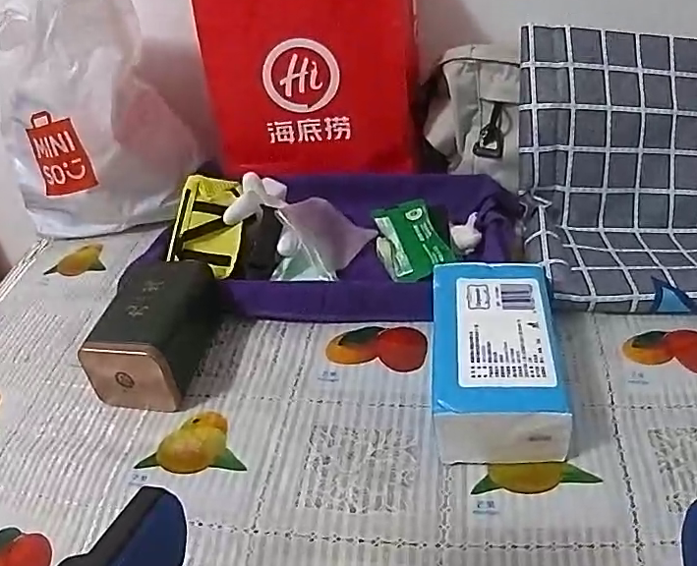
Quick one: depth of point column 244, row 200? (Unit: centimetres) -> About 57 cm.
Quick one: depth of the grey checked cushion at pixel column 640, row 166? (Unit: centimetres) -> About 56 cm.
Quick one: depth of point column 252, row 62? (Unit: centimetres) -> About 63 cm.
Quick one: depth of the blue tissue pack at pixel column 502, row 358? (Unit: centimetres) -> About 39 cm.
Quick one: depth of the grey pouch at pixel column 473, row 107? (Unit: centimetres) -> About 64 cm.
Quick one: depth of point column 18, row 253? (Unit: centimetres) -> About 98 cm.
